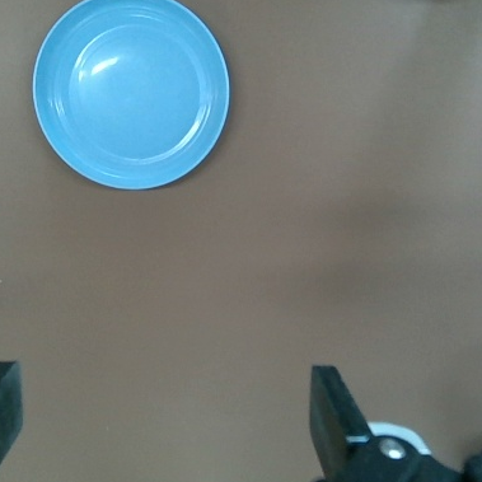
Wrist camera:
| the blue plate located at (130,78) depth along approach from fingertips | 36.9cm |
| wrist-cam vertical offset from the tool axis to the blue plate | Up by 14.3cm |
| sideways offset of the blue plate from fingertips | Left by 6.1cm |
